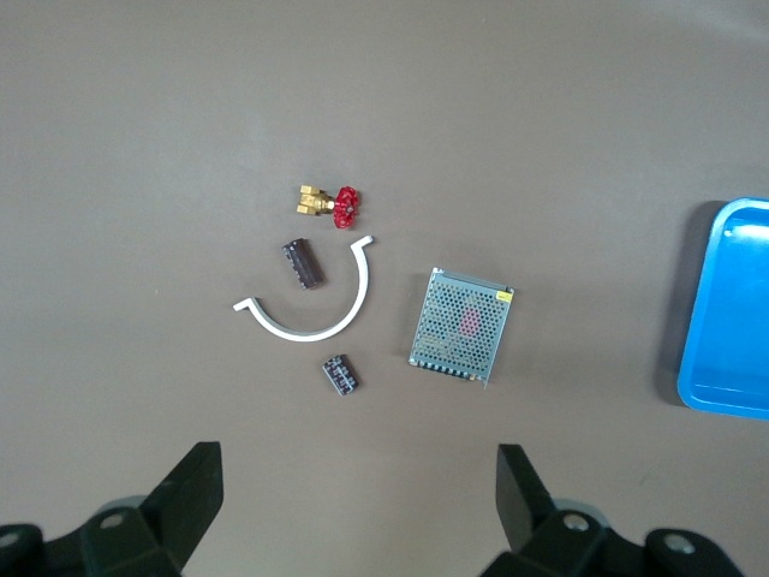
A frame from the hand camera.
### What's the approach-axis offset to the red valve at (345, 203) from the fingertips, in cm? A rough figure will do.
40 centimetres

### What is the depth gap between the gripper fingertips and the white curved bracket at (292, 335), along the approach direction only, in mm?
434 millimetres

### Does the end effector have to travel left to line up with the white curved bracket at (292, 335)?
yes

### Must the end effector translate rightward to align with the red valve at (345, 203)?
no

